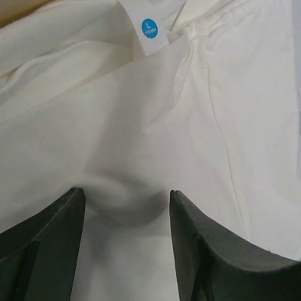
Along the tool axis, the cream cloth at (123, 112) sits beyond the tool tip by 3.2 centimetres.
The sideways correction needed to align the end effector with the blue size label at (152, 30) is 1.3 centimetres right.
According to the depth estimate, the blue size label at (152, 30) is 14.0 centimetres from the camera.
